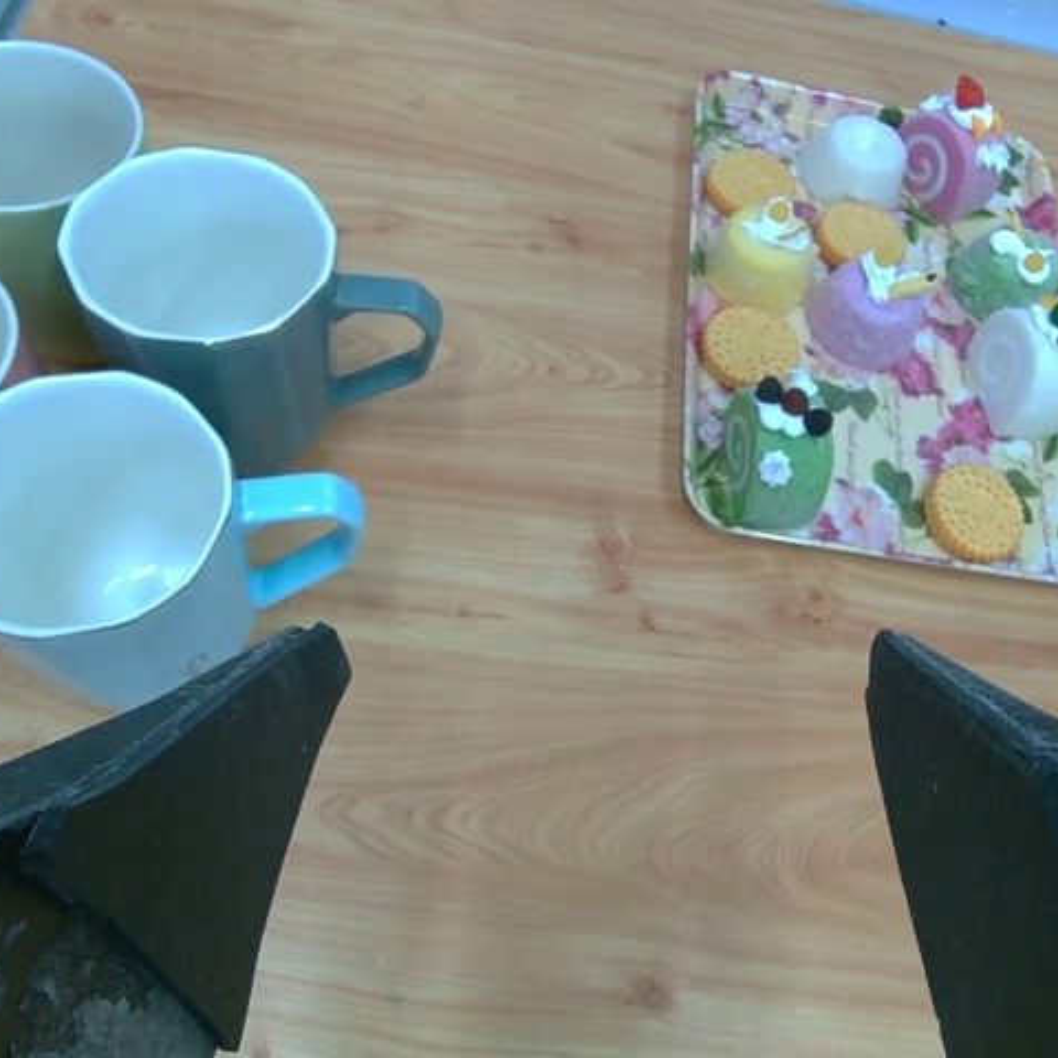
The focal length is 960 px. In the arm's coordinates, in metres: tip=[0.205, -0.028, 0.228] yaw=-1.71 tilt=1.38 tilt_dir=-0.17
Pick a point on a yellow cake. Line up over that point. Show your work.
Yellow cake: at (761, 252)
Where the gripper would land: (489, 870)
Error right in the image ~ 0.111 m
Error up in the image ~ 0.283 m
Image right, in the arm's axes = (cos(yaw), sin(yaw)) = (cos(-1.71), sin(-1.71)) = (-0.139, -0.990)
Image up, in the arm's axes = (-sin(yaw), cos(yaw)) = (0.990, -0.139)
Move = error right * image right + error up * image up = 0.111 * (-0.139, -0.990) + 0.283 * (0.990, -0.139) = (0.265, -0.149) m
Goal = tip + move = (0.205, -0.028) + (0.265, -0.149) = (0.470, -0.177) m
Distance to move = sqrt(0.265**2 + (-0.149)**2) = 0.304 m
Already lined up (within 0.02 m)? 0.304 >= 0.02, so no
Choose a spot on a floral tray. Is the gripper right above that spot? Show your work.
Floral tray: at (911, 428)
Where the gripper would land: (489, 870)
Error right in the image ~ 0.192 m
Error up in the image ~ 0.211 m
Image right, in the arm's axes = (cos(yaw), sin(yaw)) = (cos(-1.71), sin(-1.71)) = (-0.139, -0.990)
Image up, in the arm's axes = (-sin(yaw), cos(yaw)) = (0.990, -0.139)
Move = error right * image right + error up * image up = 0.192 * (-0.139, -0.990) + 0.211 * (0.990, -0.139) = (0.182, -0.219) m
Goal = tip + move = (0.205, -0.028) + (0.182, -0.219) = (0.387, -0.247) m
Distance to move = sqrt(0.182**2 + (-0.219)**2) = 0.285 m
Lined up (within 0.02 m)? 0.285 >= 0.02, so no
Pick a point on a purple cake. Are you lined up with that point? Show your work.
Purple cake: at (867, 303)
Where the gripper would land: (489, 870)
Error right in the image ~ 0.162 m
Error up in the image ~ 0.259 m
Image right, in the arm's axes = (cos(yaw), sin(yaw)) = (cos(-1.71), sin(-1.71)) = (-0.139, -0.990)
Image up, in the arm's axes = (-sin(yaw), cos(yaw)) = (0.990, -0.139)
Move = error right * image right + error up * image up = 0.162 * (-0.139, -0.990) + 0.259 * (0.990, -0.139) = (0.234, -0.196) m
Goal = tip + move = (0.205, -0.028) + (0.234, -0.196) = (0.439, -0.224) m
Distance to move = sqrt(0.234**2 + (-0.196)**2) = 0.305 m
Lined up (within 0.02 m)? 0.305 >= 0.02, so no
